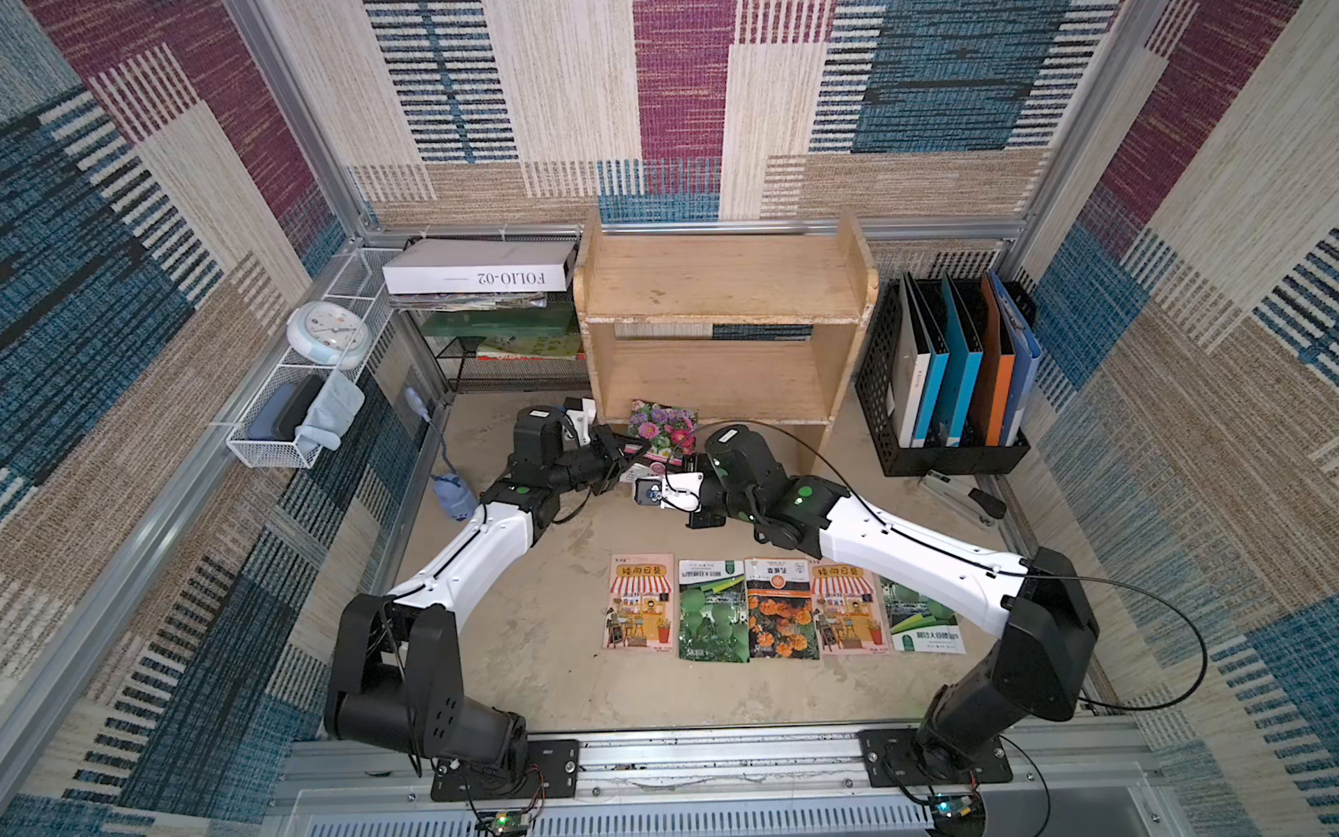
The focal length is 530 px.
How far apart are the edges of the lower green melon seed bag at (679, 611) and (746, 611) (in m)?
0.113
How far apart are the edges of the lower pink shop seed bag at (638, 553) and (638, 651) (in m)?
0.166
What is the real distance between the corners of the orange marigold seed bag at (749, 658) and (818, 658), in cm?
11.0
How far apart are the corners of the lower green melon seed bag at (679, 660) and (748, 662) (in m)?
0.111
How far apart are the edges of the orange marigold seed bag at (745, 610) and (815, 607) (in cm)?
11.8
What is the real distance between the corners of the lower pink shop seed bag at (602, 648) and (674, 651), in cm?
11.6
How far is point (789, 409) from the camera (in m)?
0.909
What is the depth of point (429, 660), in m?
0.429
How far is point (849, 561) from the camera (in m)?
0.553
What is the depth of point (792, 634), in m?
0.864
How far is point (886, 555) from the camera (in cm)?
51.2
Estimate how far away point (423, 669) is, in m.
0.429
